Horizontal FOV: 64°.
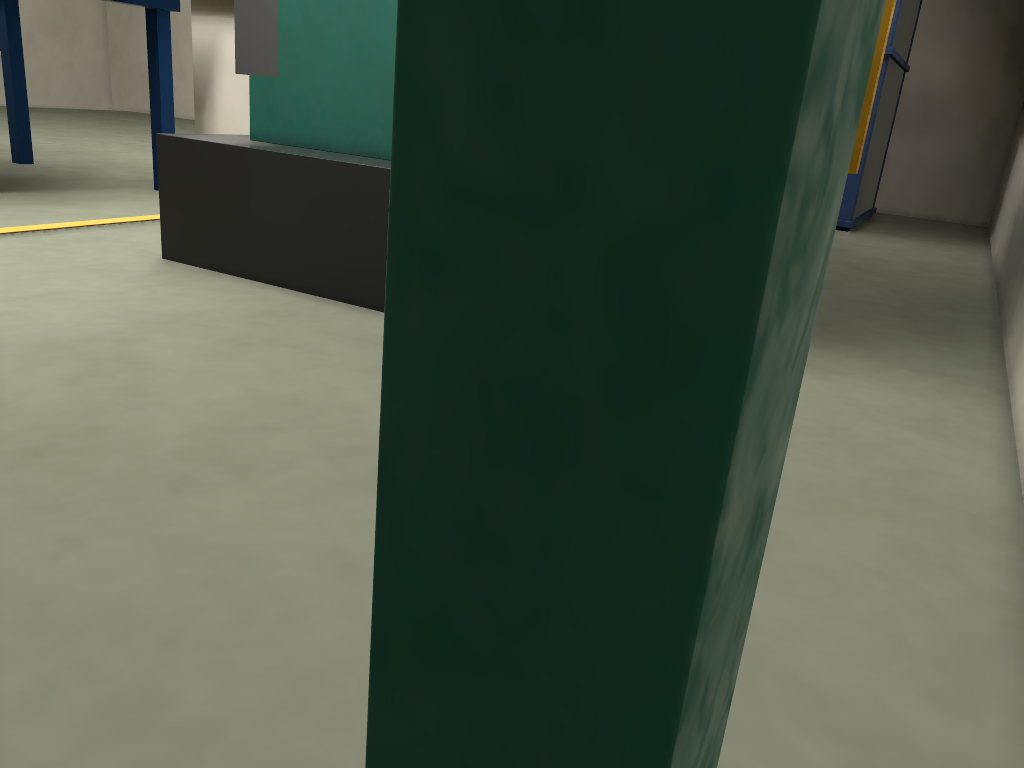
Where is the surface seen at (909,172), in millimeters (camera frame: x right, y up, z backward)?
(2398, 1276, -4943)

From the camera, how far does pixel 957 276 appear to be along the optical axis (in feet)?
9.688

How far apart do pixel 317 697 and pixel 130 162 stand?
392.9 cm

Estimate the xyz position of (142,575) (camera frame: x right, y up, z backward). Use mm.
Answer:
(-347, -180, -770)

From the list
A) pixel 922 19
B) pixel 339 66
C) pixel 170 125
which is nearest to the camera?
pixel 339 66

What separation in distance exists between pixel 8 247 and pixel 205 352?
3.196ft

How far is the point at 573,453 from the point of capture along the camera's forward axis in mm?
207

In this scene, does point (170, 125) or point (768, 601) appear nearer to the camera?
point (768, 601)

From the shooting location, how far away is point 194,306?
165.8cm

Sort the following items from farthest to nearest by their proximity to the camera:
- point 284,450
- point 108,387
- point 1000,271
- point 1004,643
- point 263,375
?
point 1000,271 → point 263,375 → point 108,387 → point 284,450 → point 1004,643

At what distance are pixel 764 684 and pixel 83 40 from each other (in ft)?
29.448

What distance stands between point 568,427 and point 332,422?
0.990 meters

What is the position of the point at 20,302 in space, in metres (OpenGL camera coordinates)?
(-0.943, 0.156, -1.572)

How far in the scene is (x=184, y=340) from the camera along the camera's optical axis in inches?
56.89

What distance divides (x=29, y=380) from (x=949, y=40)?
512.4 centimetres

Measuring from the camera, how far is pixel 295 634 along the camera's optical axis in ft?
2.326

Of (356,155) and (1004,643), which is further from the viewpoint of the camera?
(356,155)

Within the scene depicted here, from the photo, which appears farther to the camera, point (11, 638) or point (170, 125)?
point (170, 125)

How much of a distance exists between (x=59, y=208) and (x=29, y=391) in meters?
1.691

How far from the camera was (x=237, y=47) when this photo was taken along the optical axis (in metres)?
1.951

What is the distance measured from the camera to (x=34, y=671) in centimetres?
63.7

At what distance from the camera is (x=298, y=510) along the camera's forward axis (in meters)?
0.913

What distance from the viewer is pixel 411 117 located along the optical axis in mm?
206
